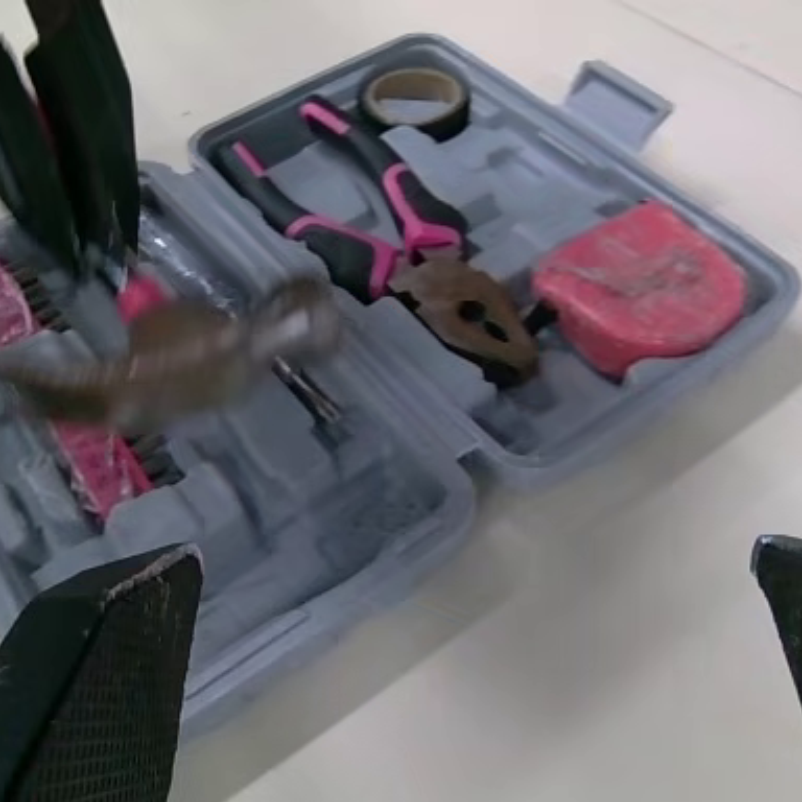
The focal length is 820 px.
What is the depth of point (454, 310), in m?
0.25
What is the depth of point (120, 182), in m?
0.19
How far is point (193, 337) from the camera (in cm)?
17.2
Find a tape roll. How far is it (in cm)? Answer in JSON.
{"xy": [427, 99], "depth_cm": 32.5}
